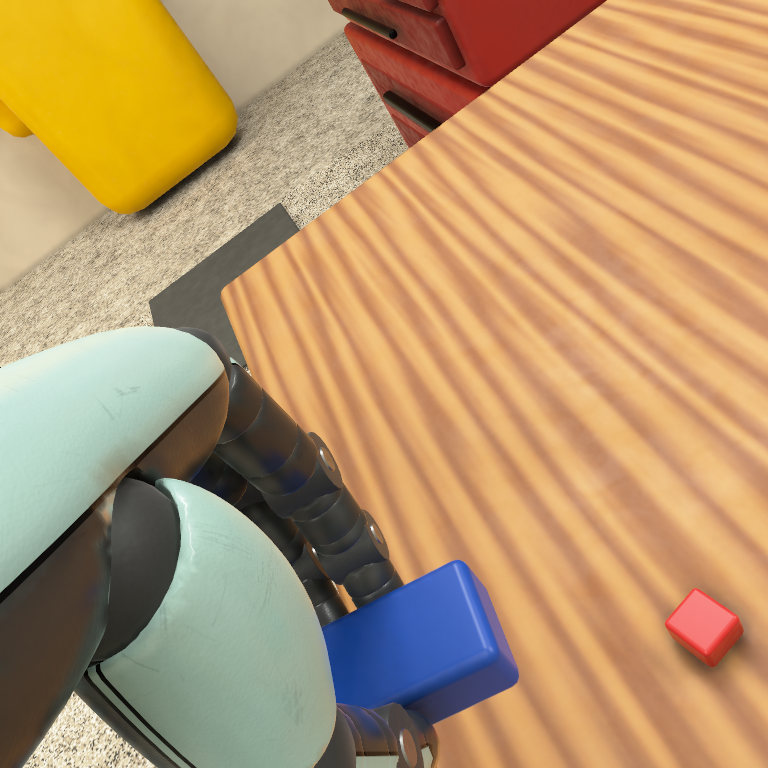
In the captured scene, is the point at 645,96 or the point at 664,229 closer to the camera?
the point at 664,229

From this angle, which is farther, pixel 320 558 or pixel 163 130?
pixel 163 130

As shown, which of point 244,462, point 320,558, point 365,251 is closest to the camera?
point 244,462

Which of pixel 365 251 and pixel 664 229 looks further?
pixel 365 251

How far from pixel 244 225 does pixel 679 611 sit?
2.902 m

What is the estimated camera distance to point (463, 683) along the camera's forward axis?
15.8 centimetres

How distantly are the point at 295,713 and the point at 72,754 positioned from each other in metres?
1.997

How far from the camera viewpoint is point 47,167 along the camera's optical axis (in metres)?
3.843

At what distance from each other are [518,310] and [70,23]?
3188 mm

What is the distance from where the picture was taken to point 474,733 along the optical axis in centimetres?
45.5

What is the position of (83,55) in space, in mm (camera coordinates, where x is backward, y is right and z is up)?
(-3173, -1317, 1440)

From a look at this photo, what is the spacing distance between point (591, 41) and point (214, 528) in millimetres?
977

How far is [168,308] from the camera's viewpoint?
293.0 centimetres

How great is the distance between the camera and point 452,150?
0.912 meters

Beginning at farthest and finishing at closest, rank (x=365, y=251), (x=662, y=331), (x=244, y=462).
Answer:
1. (x=365, y=251)
2. (x=662, y=331)
3. (x=244, y=462)

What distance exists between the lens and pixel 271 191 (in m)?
3.176

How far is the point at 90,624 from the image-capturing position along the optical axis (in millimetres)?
74

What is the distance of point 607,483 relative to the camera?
517mm

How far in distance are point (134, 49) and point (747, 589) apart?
3495mm

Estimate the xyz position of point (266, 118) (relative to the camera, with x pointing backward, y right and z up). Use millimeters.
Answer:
(-3762, -610, 1379)

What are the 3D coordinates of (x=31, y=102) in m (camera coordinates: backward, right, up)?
(-3.210, -1.562, 1.248)

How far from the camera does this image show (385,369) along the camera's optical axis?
714 millimetres

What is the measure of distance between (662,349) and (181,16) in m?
3.830
